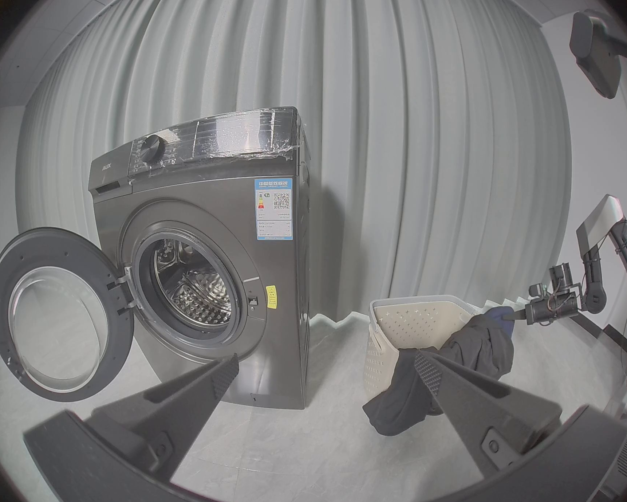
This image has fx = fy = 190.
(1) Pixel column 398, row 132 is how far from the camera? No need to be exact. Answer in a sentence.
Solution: In camera coordinates, pixel column 398, row 132 has a depth of 734mm.
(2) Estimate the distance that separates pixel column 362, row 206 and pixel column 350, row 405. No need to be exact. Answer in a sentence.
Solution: From pixel column 362, row 206 to pixel column 350, row 405 it is 875mm.
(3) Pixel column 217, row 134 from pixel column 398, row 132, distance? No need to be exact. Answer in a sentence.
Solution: Pixel column 217, row 134 and pixel column 398, row 132 sit about 786mm from each other.
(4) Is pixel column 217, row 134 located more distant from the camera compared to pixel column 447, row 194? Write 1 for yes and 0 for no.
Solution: 0
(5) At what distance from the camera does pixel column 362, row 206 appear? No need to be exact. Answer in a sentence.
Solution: Seen from the camera, pixel column 362, row 206 lies at a depth of 919mm.
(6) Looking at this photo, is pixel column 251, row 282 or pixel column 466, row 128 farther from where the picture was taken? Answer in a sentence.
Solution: Of pixel column 251, row 282 and pixel column 466, row 128, the more remote from the camera is pixel column 466, row 128.
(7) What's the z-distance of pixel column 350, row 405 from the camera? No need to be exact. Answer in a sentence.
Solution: As far as I can tell, pixel column 350, row 405 is 550mm from the camera.
